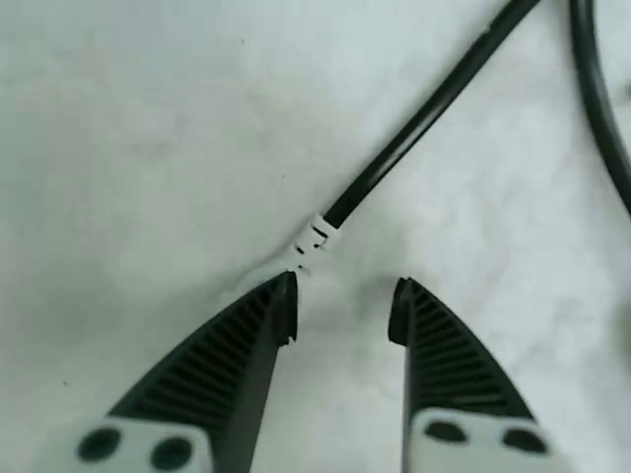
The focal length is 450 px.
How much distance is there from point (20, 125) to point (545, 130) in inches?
6.05

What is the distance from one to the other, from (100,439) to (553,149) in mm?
131

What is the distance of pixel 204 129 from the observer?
132 mm

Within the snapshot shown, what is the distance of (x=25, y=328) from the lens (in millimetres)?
161

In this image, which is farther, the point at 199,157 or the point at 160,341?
the point at 160,341

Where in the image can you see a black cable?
[424, 109]

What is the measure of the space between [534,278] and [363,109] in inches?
2.95

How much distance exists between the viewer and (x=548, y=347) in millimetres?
148

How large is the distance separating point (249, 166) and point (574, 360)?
4.85 inches

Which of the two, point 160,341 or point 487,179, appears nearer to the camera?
point 487,179

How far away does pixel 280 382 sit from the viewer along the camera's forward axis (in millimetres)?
161

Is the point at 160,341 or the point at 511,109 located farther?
the point at 160,341

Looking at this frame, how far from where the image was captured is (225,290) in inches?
5.88

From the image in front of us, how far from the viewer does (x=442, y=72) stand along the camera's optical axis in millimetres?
123

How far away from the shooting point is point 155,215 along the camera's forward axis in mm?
142

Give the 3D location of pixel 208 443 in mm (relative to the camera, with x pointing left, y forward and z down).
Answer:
(17, 77, 37)

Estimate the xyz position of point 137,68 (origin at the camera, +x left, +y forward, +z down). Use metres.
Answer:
(0.049, 0.127, -0.046)

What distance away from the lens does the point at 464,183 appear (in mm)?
133
